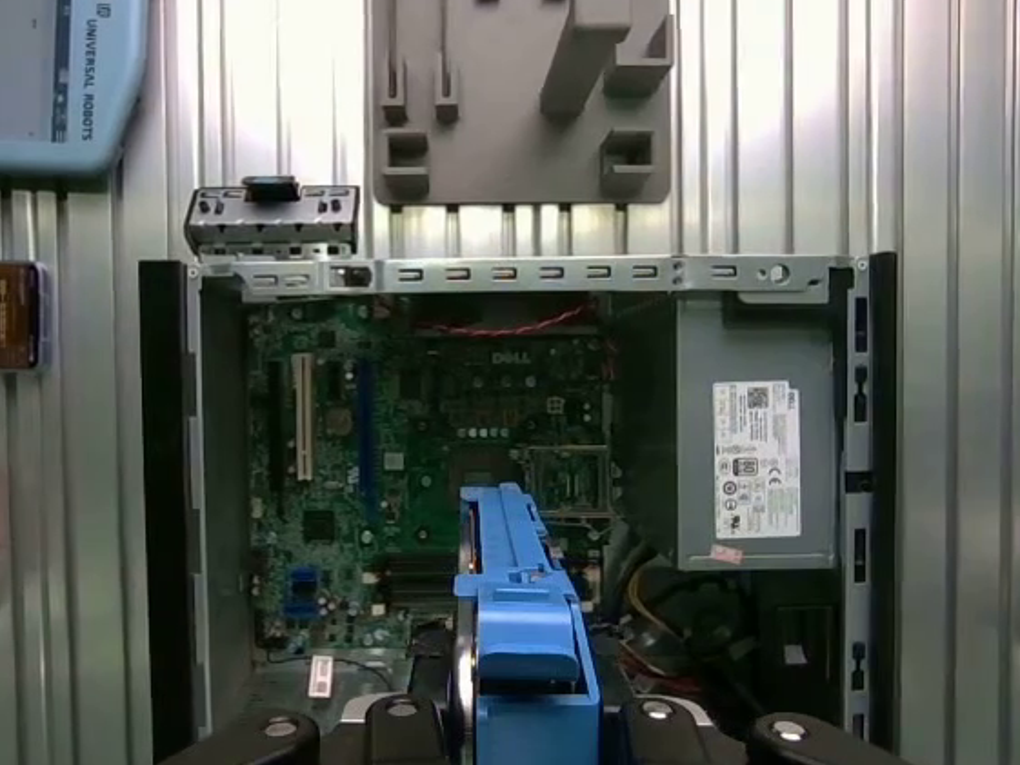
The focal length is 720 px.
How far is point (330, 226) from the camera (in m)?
0.38
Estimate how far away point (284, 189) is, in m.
0.38
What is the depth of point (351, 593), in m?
0.49
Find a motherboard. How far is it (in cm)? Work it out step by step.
Pixel: (388, 406)
Opposite edges: (250, 478), (612, 464)
Size in the image = √((612 - 250)² + (478 - 464)²) = 362 px
True size ≈ 24.7 cm
Depth = focal length × true size / size in the image = 720 × 24.7 / 362 = 49.1 cm
